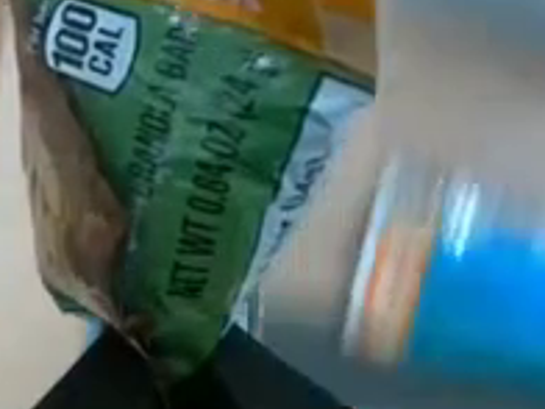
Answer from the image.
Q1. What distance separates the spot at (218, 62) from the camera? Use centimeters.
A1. Its depth is about 8.1 cm.

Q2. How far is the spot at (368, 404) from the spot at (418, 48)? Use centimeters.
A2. It's about 8.8 cm.

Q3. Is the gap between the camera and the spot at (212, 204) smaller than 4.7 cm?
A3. No.

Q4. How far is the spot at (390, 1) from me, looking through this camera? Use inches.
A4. Roughly 9.2 in.

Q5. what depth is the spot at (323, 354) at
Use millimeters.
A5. 205 mm.

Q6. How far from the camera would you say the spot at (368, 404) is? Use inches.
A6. It's 8.1 in away.

